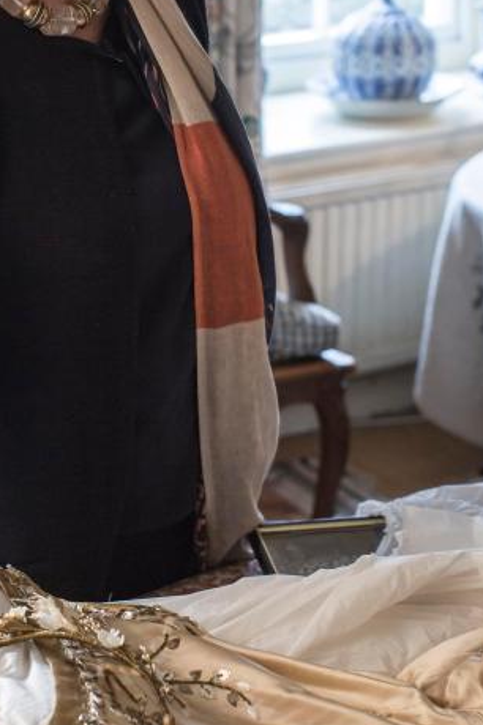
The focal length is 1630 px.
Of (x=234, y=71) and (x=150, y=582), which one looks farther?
(x=234, y=71)

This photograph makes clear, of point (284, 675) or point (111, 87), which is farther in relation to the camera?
point (111, 87)

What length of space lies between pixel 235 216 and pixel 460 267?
79.4 inches

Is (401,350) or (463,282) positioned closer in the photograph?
(463,282)

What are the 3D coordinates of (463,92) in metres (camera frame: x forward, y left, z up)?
(4.15, -0.57, 0.69)

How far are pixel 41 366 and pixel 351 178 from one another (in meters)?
2.54

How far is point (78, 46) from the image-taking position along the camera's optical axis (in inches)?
51.6

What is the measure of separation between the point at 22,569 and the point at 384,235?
262 centimetres

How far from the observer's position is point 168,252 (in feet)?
4.50

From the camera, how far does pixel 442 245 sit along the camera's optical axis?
3.39 m

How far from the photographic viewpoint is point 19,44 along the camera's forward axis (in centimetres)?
126

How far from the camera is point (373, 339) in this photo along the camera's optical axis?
157 inches

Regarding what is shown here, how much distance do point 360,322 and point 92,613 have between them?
2.85 m

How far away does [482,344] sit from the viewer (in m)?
3.40

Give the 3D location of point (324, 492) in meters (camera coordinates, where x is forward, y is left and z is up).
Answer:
(3.31, -0.17, -0.26)

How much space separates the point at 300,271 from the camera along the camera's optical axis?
132 inches

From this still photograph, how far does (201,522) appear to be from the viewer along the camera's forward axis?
1445mm

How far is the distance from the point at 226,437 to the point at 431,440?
2.59m

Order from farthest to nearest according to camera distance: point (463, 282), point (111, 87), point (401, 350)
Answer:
point (401, 350)
point (463, 282)
point (111, 87)

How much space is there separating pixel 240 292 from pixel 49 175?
0.23 metres

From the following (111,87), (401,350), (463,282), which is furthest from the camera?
(401,350)

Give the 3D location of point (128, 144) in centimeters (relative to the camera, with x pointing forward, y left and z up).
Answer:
(135, 9, 18)

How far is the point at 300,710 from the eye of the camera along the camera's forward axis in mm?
1103
